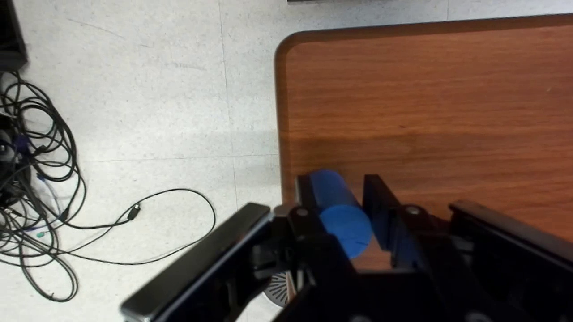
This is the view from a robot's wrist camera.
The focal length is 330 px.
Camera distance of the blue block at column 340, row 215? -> 0.154 m.
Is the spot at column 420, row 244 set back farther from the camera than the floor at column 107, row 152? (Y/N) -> N.
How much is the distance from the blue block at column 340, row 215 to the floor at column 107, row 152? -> 0.995 m.
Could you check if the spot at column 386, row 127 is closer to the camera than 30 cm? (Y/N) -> Y.
